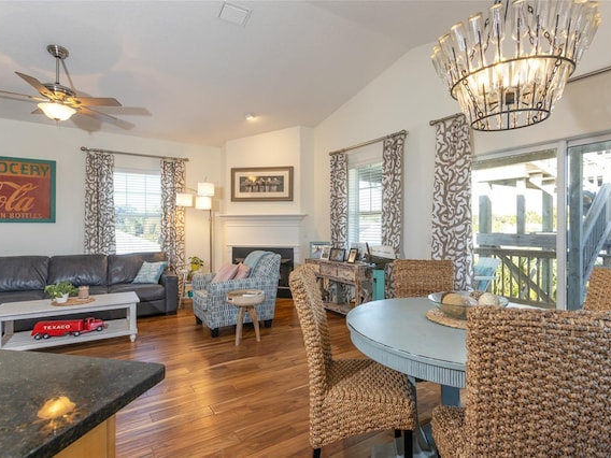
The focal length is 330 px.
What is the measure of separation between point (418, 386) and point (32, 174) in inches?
224

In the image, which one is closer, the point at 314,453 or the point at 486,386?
the point at 486,386

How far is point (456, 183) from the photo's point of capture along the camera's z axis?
11.0 feet

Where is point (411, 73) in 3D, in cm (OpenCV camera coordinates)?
(129, -189, 396)

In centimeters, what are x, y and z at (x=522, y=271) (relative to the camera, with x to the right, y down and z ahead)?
(207, 41, 307)

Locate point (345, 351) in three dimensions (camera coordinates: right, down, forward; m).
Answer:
(0.40, 1.21, 3.24)

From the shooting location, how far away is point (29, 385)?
0.69m

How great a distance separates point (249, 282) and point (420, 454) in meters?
2.49

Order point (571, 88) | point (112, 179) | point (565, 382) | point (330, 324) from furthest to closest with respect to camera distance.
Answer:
point (112, 179) → point (330, 324) → point (571, 88) → point (565, 382)

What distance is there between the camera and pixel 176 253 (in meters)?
5.71

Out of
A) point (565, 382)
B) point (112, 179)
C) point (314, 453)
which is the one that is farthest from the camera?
point (112, 179)

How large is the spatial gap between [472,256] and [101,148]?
5.51 m

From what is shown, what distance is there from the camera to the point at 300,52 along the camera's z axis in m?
3.75

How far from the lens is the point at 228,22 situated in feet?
10.4

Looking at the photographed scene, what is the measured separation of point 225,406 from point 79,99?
2.90 m

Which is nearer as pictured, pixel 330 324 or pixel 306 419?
pixel 306 419

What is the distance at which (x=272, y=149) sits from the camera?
5.70m

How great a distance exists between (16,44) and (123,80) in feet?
3.04

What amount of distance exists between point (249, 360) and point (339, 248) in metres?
2.12

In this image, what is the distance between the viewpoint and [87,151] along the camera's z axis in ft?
16.7

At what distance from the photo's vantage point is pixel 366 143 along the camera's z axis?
180 inches

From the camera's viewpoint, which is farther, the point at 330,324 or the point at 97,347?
the point at 330,324

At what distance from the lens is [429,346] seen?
48.8 inches
